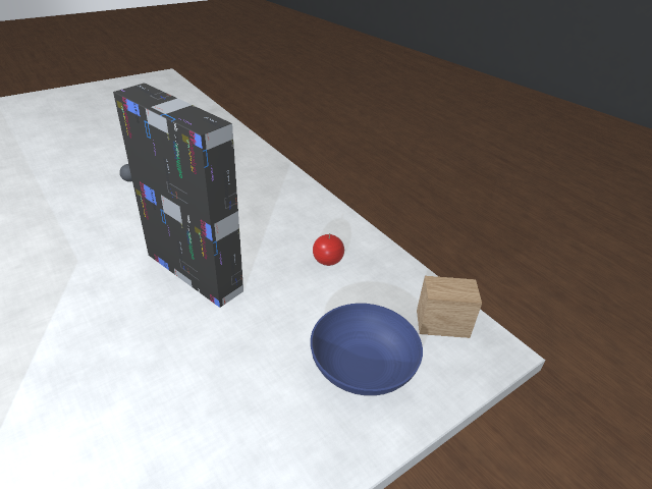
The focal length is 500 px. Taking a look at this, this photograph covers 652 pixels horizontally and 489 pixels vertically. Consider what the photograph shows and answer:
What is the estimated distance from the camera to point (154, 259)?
929 mm

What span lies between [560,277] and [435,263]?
0.487 meters

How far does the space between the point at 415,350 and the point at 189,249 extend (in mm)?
391

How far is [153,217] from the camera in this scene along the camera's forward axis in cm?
85.0

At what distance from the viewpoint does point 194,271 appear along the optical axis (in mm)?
844

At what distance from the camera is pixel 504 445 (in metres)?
1.384

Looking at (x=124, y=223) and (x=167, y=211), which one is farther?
(x=124, y=223)

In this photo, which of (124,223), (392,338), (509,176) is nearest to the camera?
(392,338)

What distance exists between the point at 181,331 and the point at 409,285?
402mm

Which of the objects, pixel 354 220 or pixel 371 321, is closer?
pixel 371 321

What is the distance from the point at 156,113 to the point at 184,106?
43 mm

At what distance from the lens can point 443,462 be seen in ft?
4.388

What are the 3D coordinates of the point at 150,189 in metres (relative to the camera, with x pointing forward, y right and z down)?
(0.811, -0.284, -0.088)

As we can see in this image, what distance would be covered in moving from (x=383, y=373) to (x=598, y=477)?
956mm

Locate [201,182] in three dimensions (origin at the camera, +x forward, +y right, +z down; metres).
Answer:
(0.700, -0.174, -0.086)

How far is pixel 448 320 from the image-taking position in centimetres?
79.8

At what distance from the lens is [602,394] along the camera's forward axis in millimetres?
1535

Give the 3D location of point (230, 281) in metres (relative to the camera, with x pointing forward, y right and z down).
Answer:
(0.835, -0.159, 0.062)

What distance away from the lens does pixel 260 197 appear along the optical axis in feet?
3.659

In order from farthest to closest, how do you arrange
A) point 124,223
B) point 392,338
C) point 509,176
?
point 509,176 > point 124,223 > point 392,338

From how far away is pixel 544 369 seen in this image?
5.250 ft

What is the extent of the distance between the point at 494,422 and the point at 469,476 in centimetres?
19.5
